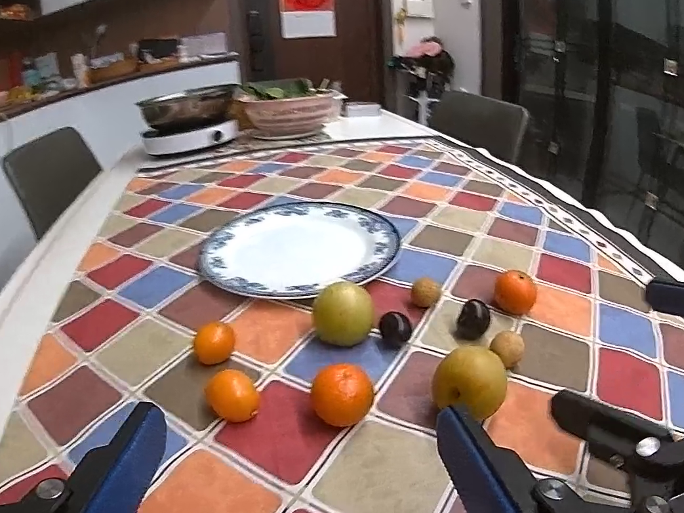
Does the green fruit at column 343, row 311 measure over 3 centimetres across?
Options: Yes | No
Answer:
Yes
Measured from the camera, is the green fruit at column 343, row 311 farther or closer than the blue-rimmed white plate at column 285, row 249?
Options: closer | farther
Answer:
closer
